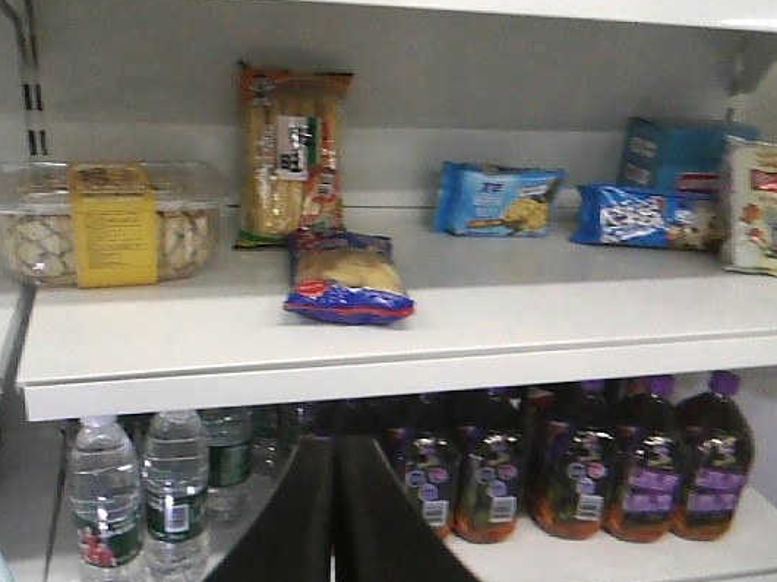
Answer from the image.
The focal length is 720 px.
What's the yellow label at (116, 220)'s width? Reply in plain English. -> Roughly 7.2 centimetres.
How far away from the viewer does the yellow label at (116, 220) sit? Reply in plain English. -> I'd estimate 65.2 centimetres.
